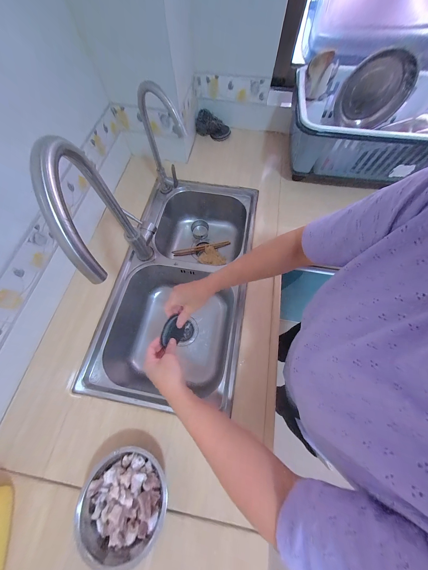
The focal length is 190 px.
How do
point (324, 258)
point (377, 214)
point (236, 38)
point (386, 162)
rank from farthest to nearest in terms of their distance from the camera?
point (386, 162) → point (236, 38) → point (324, 258) → point (377, 214)

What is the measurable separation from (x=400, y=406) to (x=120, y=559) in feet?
1.559

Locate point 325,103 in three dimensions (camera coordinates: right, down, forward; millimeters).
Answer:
(348, -565, 583)

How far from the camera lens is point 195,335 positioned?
2.155 feet

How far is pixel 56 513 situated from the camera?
1.877 feet

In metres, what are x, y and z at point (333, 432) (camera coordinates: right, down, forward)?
(0.137, 0.169, 0.215)

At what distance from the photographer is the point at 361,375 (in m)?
0.209

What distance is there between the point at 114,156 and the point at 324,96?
0.756 metres

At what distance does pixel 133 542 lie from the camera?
1.013 feet

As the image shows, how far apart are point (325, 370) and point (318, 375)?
1.8cm

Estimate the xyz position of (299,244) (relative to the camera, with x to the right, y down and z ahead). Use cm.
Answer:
(16.8, -8.0, 36.8)

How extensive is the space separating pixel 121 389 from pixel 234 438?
0.978ft

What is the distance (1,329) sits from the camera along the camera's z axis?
39.0cm

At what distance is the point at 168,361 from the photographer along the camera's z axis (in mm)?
370

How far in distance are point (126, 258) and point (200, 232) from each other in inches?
13.04

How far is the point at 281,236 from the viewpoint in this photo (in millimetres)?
374

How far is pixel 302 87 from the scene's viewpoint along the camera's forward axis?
1.744ft

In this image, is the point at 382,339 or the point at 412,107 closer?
the point at 382,339

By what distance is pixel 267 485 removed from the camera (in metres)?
0.238

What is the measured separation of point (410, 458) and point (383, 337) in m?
0.100

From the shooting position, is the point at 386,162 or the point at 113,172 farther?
the point at 113,172

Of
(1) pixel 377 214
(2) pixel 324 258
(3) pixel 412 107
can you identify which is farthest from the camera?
(3) pixel 412 107

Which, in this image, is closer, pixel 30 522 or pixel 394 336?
pixel 394 336
